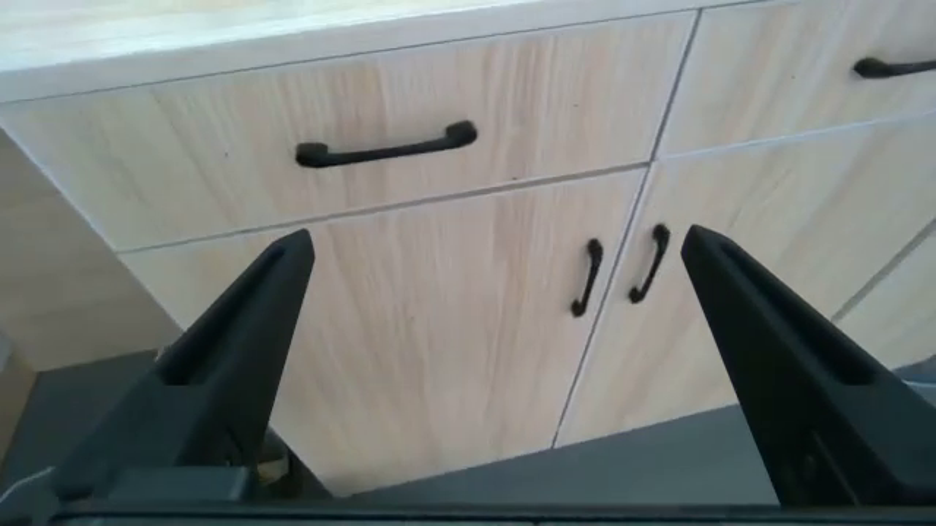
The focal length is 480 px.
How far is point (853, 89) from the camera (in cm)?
44.6
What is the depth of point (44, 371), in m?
1.167
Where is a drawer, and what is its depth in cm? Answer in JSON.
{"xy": [167, 155], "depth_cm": 31.0}
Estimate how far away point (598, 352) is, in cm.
76.5
